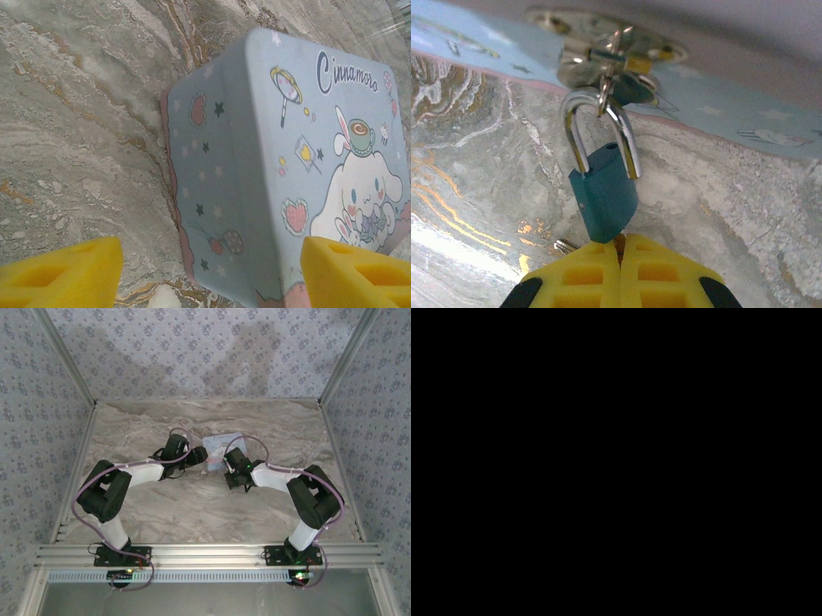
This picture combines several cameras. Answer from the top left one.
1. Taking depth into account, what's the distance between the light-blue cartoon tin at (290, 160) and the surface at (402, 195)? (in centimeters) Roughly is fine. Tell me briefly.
Approximately 13 centimeters.
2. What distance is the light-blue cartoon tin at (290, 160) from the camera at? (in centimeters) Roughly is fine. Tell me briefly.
Maybe 11 centimeters.
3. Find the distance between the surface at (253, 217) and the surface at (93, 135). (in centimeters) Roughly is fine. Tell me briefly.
9 centimeters or so.
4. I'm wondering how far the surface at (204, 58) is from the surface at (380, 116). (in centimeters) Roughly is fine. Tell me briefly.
12 centimeters or so.
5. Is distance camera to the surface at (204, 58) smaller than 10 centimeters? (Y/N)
N
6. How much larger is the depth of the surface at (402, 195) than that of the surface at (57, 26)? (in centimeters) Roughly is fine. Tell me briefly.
Just about 6 centimeters.
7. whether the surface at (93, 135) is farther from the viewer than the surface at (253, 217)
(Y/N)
Y
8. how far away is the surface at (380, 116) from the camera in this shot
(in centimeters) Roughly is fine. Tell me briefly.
Roughly 17 centimeters.
